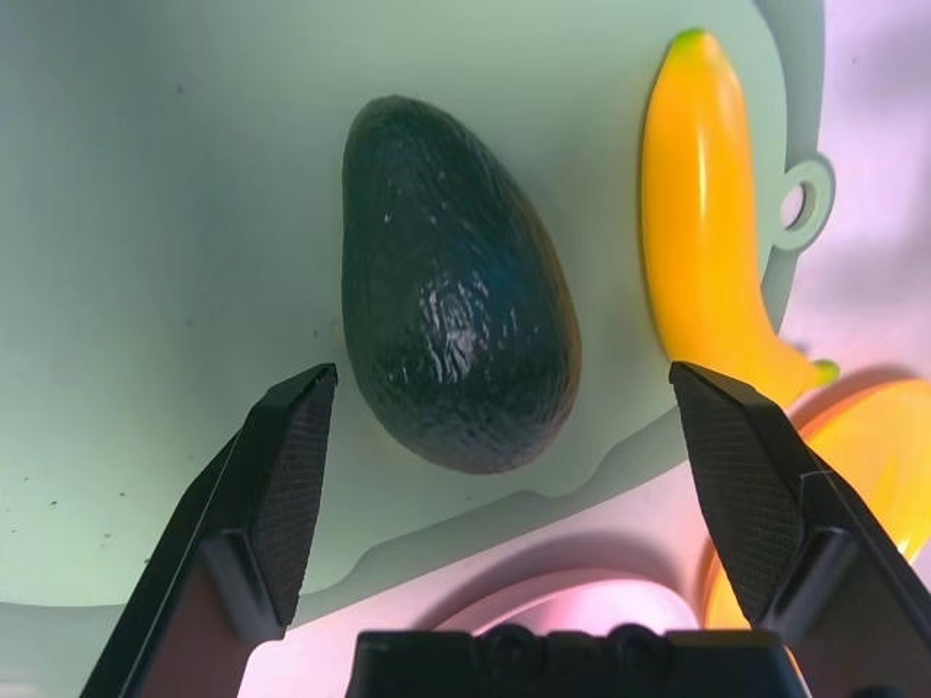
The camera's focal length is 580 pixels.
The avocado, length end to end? 3.5 inches
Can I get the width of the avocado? 2.2 inches
